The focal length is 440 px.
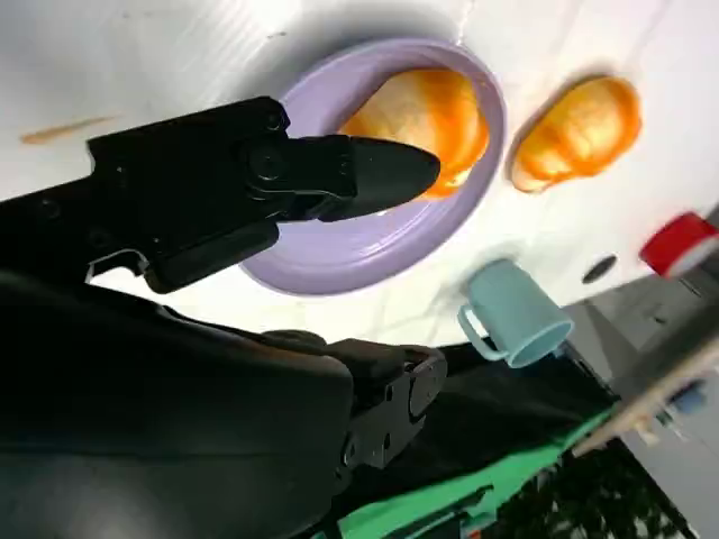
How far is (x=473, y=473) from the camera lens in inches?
34.31

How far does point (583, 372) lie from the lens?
104.3cm

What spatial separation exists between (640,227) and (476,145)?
1.446 ft

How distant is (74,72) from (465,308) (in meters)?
0.386

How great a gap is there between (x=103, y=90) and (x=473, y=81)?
0.194 metres

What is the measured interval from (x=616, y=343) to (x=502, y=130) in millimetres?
1844

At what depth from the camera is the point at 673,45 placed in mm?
341

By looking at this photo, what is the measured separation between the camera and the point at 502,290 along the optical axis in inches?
18.03

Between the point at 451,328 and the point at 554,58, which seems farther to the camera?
the point at 451,328

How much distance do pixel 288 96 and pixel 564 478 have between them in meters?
4.365

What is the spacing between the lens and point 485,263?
472 mm

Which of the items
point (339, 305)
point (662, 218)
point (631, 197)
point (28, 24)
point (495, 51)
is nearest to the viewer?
point (28, 24)

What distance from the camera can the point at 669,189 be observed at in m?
0.530

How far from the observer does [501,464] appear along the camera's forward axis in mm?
911

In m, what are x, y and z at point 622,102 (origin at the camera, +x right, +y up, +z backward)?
(0.188, 0.123, -0.313)

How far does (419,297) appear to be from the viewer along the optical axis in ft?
1.531

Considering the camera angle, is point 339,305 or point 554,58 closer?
point 554,58

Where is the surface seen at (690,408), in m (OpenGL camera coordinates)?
(1.354, -0.554, -1.786)

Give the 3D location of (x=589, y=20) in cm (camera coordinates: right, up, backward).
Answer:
(15.1, 16.7, -28.7)

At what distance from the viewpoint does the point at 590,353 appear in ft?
6.282

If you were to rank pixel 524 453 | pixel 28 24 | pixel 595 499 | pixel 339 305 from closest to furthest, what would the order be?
pixel 28 24, pixel 339 305, pixel 524 453, pixel 595 499

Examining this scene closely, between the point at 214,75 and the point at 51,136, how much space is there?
81 mm

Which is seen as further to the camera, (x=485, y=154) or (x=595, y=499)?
(x=595, y=499)
